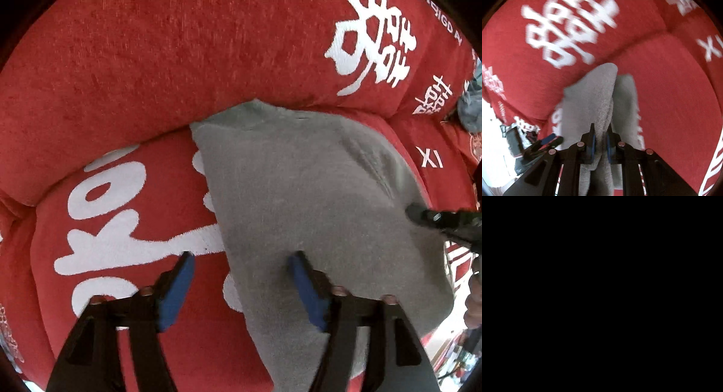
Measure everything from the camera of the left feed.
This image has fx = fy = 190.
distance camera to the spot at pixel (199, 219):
7 in
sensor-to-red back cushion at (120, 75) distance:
4 in
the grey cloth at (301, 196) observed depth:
6 in
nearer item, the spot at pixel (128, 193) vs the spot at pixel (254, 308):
the spot at pixel (254, 308)
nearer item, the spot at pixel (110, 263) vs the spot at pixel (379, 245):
the spot at pixel (379, 245)
